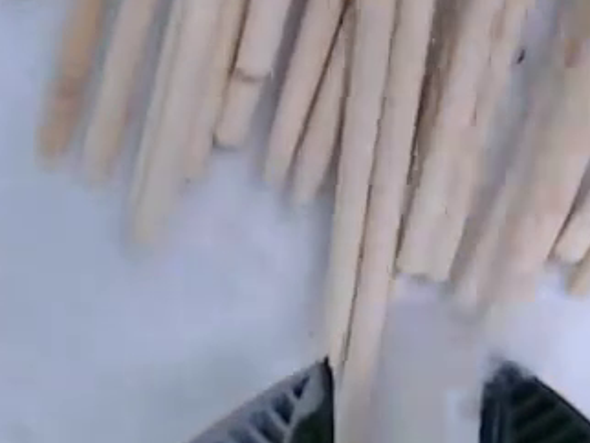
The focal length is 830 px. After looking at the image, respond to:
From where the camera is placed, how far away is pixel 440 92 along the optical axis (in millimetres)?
130

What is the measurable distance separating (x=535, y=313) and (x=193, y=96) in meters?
0.068

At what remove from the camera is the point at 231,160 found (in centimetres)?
14.2

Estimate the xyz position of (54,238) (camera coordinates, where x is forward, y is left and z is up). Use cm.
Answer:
(15.4, 4.3, -0.3)

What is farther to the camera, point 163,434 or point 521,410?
point 163,434

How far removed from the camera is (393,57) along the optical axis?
0.417ft

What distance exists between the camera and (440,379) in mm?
147

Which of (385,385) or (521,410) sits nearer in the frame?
(521,410)

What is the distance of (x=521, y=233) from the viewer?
0.439 ft

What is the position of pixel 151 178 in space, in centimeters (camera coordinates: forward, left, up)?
(14.5, 2.4, 0.7)

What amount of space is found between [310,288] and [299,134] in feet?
0.092

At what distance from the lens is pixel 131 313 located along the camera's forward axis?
0.156 meters

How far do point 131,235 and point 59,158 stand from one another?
0.018 m

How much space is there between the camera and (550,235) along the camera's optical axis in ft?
0.435

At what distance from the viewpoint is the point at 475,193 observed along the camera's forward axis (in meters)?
0.135

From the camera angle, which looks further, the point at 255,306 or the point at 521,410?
the point at 255,306

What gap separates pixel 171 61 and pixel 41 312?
55mm

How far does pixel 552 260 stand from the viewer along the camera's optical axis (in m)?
0.136

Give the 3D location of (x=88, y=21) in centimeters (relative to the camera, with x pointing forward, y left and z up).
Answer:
(13.9, 3.3, 3.2)

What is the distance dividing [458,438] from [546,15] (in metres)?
0.077

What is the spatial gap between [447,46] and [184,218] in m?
0.054
